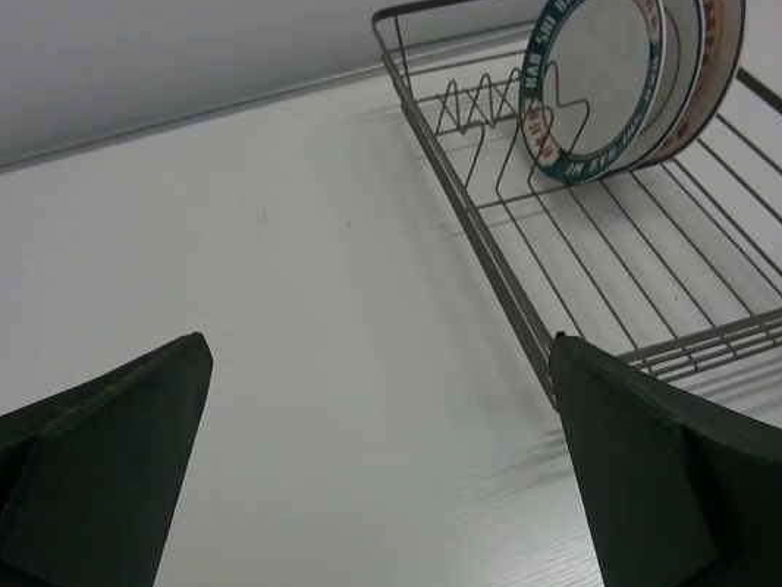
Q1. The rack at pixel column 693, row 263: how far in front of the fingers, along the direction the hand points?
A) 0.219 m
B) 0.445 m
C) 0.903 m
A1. A

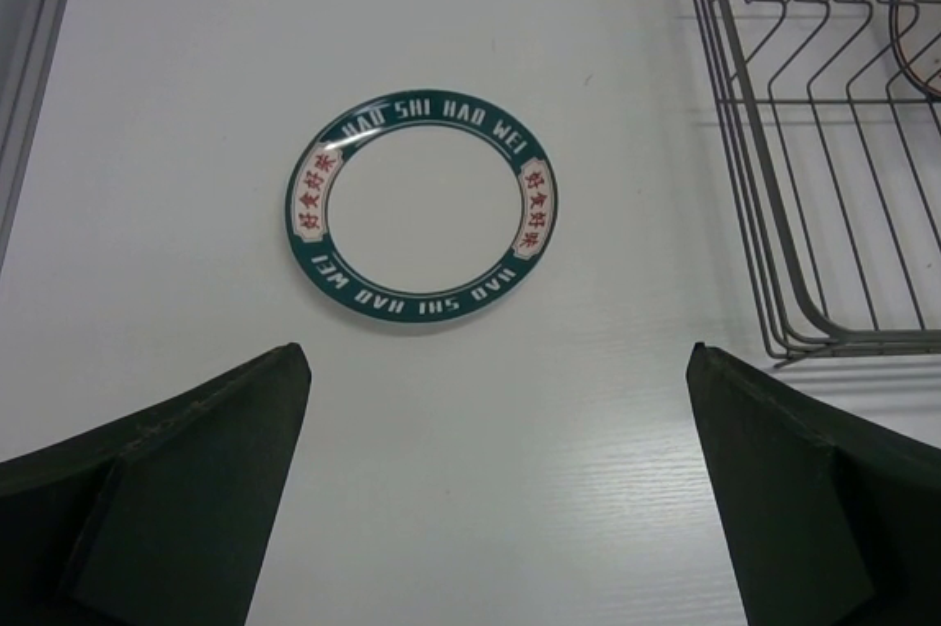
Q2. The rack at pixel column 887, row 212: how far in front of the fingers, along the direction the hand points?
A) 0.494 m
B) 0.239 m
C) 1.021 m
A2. B

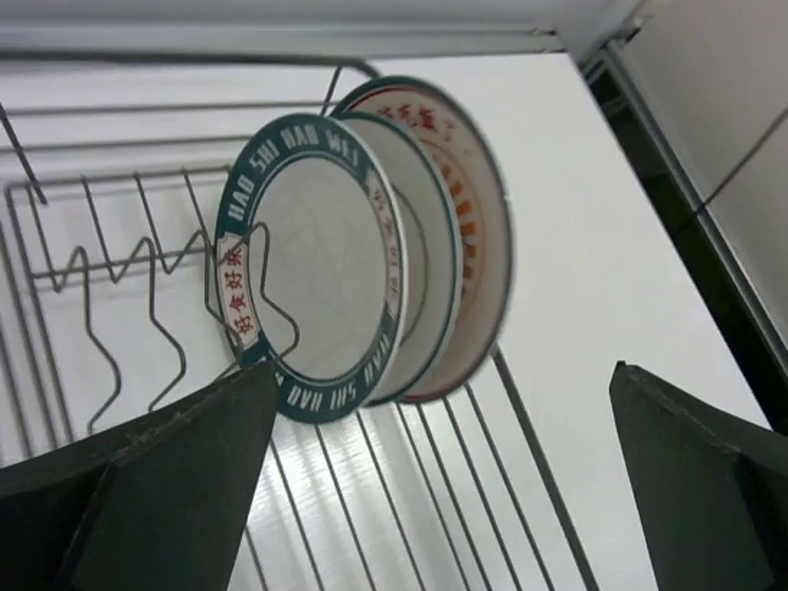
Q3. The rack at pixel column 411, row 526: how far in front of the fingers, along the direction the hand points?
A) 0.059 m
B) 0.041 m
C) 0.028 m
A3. A

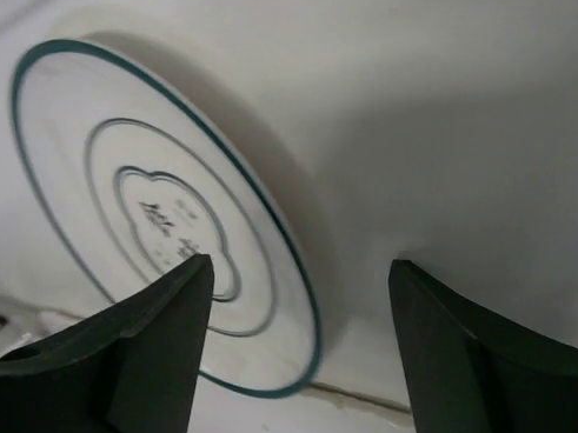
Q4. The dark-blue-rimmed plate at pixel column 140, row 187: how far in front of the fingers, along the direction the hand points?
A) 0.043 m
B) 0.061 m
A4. B

